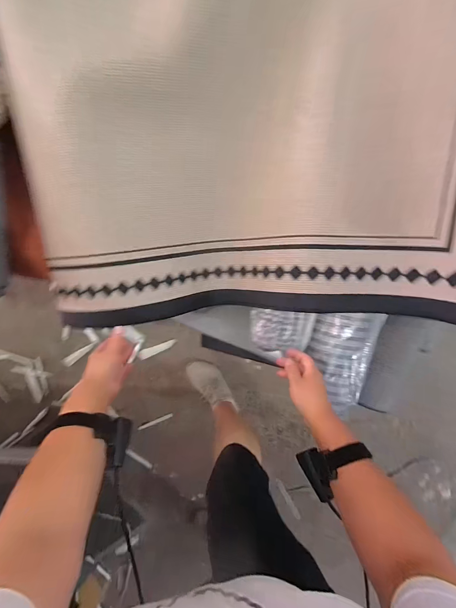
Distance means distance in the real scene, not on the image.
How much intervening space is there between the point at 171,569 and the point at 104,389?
41.19 inches

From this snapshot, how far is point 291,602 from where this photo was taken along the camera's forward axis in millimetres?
259

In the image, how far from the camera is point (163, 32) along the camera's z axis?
18.69 inches

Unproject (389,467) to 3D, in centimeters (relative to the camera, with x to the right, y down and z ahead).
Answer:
(61.7, 63.4, 120.3)

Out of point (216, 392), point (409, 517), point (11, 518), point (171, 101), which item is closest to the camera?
point (11, 518)

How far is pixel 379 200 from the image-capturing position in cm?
56.4

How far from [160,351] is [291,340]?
58.2cm

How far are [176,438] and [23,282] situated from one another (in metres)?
0.826

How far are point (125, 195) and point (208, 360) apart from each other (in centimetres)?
65.3

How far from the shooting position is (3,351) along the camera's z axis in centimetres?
101.9

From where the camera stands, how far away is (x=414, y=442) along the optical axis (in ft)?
3.903

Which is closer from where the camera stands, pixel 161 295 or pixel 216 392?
pixel 161 295

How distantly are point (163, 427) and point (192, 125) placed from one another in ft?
3.387

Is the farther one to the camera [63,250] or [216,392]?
[216,392]

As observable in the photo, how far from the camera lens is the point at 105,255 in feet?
1.836

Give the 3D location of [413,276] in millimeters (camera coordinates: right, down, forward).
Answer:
(345, -52, 585)

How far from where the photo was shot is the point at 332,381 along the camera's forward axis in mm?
621

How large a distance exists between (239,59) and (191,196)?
0.789ft

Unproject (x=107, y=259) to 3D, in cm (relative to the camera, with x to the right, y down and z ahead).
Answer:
(-24.1, -8.8, 56.3)

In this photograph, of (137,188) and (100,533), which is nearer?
(137,188)

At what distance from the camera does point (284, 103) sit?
534 mm

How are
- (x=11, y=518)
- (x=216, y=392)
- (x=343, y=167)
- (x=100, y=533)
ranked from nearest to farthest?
(x=11, y=518), (x=343, y=167), (x=216, y=392), (x=100, y=533)

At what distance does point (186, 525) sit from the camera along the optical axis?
1127 mm
